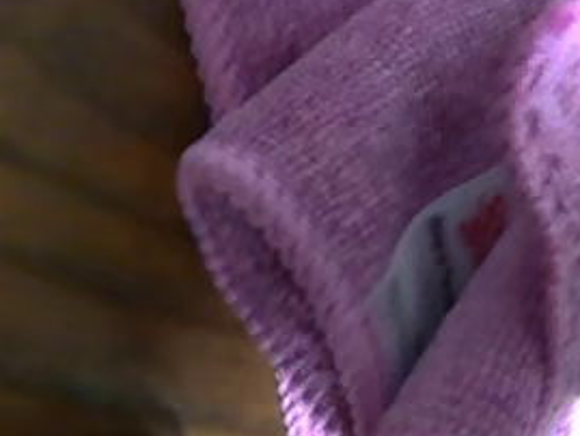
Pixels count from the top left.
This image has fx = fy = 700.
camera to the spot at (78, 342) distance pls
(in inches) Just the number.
3.5
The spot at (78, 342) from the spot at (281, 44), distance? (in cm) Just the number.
4.6
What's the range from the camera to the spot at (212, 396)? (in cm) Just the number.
10.2
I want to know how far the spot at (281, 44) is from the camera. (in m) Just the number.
0.097
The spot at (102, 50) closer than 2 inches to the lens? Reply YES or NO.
NO
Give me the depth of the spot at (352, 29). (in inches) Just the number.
3.5
